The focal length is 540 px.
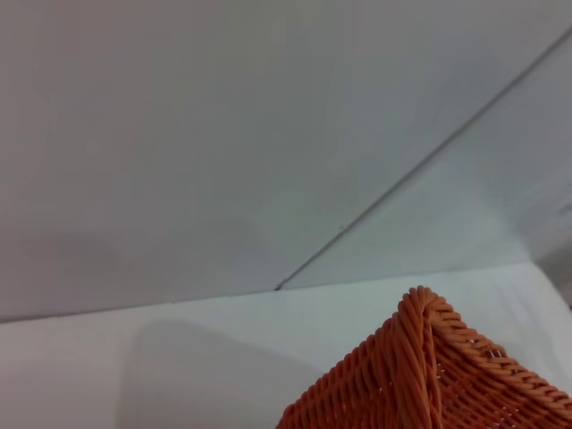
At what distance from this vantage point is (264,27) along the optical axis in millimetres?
198

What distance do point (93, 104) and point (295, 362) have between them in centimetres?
27.6

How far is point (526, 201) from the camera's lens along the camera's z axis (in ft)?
1.920

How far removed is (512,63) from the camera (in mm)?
308

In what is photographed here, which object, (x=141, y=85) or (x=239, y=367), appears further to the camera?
(x=239, y=367)

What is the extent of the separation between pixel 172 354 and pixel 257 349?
0.072 m

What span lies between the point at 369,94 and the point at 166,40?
0.117m

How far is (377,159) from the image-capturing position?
0.330 meters

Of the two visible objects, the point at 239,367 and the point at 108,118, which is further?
the point at 239,367

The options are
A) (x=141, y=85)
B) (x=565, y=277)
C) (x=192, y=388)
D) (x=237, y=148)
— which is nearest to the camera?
(x=141, y=85)

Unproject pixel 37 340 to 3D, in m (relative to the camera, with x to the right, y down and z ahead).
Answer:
(-0.130, 0.067, 0.295)

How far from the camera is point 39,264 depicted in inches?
10.29

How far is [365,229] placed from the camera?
1.386ft

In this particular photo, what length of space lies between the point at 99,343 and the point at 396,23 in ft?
0.770

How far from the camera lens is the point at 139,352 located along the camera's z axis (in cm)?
33.1

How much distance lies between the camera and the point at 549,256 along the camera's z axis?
0.943 m

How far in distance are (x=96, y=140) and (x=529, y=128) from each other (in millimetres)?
322

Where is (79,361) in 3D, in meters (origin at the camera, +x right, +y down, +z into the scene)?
(-0.111, 0.080, 0.303)

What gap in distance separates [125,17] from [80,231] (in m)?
0.117

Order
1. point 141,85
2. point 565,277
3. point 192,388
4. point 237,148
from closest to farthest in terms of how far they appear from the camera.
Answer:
point 141,85
point 237,148
point 192,388
point 565,277

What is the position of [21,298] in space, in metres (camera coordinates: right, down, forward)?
(-0.132, 0.042, 0.281)

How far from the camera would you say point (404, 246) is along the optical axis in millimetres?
509

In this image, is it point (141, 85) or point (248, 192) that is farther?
point (248, 192)
